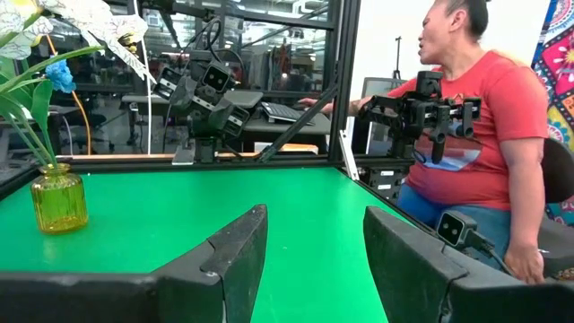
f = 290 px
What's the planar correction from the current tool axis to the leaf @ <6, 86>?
left: 13.3 in, up: 1.0 in
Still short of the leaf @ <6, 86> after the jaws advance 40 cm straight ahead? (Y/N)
N
